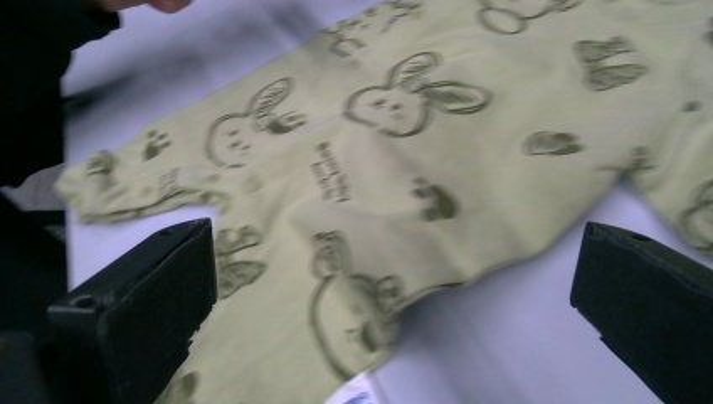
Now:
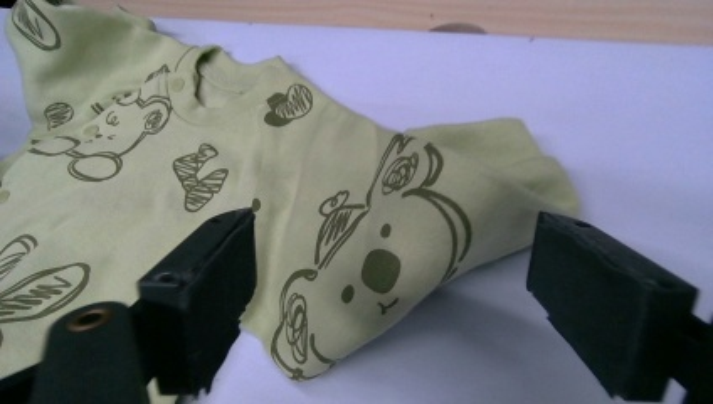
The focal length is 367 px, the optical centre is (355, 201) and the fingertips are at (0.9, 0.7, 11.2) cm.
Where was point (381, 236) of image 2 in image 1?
out of view
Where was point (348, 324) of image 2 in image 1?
out of view
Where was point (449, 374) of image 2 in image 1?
out of view
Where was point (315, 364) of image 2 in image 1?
out of view
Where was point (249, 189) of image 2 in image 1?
[674, 91]
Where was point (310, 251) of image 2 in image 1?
out of view
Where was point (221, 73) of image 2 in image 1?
out of view
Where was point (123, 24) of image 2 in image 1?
out of view
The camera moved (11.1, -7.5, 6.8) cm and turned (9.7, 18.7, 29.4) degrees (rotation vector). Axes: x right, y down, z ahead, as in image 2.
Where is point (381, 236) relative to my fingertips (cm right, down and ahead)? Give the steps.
Match in image 1: out of view, so can't triangulate
Depth by eye ≈ 12.0 cm
Right of the camera = (x - centre x) * depth / focal length = (381 - 355) * 12.0 / 367 = 0.9 cm
Down from the camera = (y - centre y) * depth / focal length = (236 - 201) * 12.0 / 367 = 1.1 cm
From the fingertips = (right, down, depth) - fingertips = (0.9, 1.1, 12.0) - (0.9, 0.7, 11.2) = (0.0, 0.4, 0.8) cm
If I closed now, would that point be between the fingertips? maybe
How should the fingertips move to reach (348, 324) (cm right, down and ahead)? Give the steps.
Match in image 1: out of view, so can't triangulate
Depth by eye ≈ 12.0 cm
Right of the camera = (x - centre x) * depth / focal length = (348 - 355) * 12.0 / 367 = -0.2 cm
Down from the camera = (y - centre y) * depth / focal length = (324 - 201) * 12.0 / 367 = 4.0 cm
From the fingertips = (right, down, depth) - fingertips = (-0.2, 4.0, 12.0) - (0.9, 0.7, 11.2) = (-1.1, 3.3, 0.8) cm
If I closed now, would that point be between the fingertips? no
